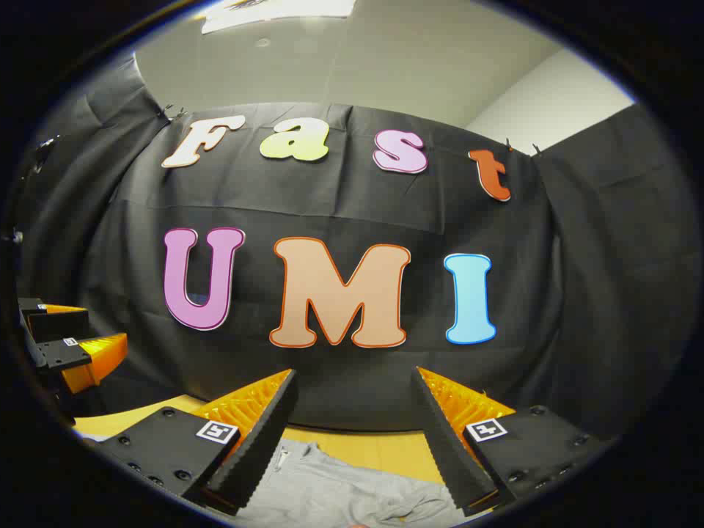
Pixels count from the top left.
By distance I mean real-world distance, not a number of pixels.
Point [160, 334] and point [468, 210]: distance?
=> 1137 millimeters
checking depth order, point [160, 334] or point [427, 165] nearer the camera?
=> point [160, 334]
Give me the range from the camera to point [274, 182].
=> 657 millimeters
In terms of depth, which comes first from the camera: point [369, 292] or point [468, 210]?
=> point [369, 292]
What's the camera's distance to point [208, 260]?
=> 575 millimeters
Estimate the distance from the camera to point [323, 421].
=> 531 millimeters
